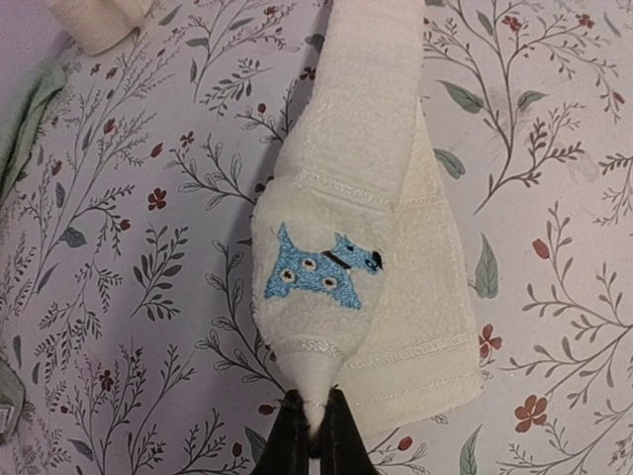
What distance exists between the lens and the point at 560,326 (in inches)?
5.16

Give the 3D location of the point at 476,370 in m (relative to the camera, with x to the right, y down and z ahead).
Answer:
(0.076, 0.064, 0.136)

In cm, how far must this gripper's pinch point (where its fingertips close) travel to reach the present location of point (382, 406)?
5.5

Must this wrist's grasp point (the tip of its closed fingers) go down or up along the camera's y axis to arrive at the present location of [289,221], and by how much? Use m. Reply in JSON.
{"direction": "up", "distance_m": 0.056}

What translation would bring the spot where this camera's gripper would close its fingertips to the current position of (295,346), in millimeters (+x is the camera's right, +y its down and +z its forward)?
(-6, -18, 3)

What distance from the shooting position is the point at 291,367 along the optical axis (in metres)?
0.095

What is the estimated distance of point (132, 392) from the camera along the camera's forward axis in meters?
0.175

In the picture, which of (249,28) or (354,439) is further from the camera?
(249,28)

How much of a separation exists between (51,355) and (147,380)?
10.9 centimetres

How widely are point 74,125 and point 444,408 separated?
1.209ft

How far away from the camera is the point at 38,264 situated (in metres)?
0.226

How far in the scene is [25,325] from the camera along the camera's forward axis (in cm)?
21.5

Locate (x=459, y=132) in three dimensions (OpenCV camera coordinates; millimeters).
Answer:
(81, -56, 169)

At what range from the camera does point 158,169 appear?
212mm

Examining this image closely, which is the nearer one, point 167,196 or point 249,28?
point 167,196

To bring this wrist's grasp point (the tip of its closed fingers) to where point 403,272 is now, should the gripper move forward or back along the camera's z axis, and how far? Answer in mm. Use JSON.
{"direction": "forward", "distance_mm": 49}

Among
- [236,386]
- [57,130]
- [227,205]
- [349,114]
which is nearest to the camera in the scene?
[349,114]

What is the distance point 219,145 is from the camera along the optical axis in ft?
0.669

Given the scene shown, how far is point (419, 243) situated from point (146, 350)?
167 mm

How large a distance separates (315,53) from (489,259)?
16.8 cm

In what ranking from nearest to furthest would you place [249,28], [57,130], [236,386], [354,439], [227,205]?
[354,439] < [236,386] < [227,205] < [249,28] < [57,130]

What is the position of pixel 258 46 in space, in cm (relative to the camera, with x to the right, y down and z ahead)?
(-4.1, -13.8, 22.2)

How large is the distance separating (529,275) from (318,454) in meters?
0.129

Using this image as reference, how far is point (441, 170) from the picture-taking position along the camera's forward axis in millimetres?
166

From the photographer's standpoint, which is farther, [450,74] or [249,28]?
[249,28]

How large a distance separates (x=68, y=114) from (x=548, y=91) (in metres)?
0.413

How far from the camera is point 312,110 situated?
0.134m
